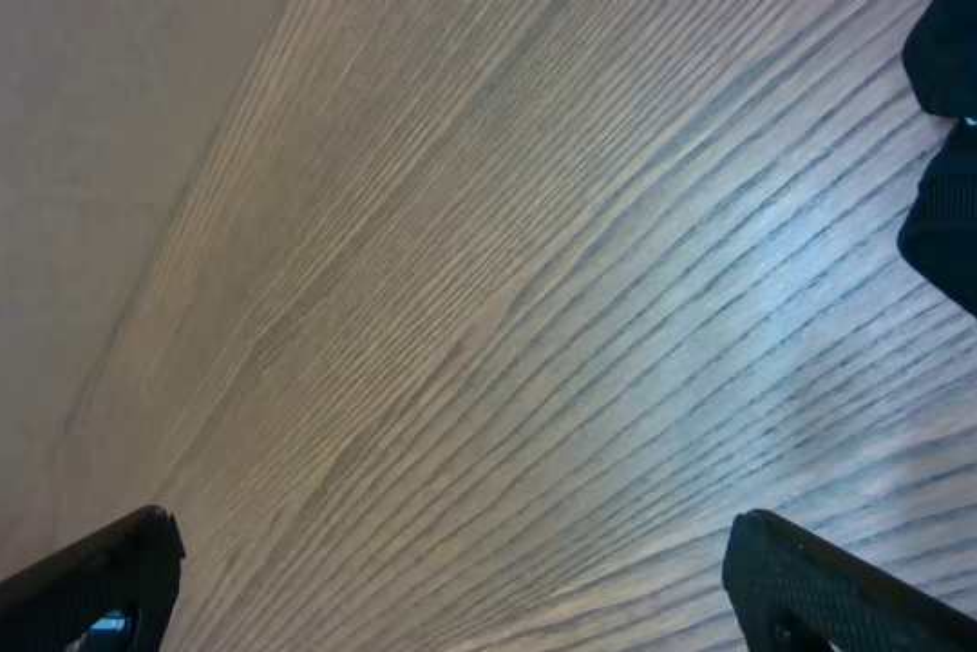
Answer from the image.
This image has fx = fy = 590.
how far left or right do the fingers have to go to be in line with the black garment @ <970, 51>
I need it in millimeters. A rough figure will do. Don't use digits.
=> one hundred forty millimetres to the right
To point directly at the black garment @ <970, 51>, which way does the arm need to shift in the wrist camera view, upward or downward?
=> up
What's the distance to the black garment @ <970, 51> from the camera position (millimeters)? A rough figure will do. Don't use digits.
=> one hundred fifty-eight millimetres
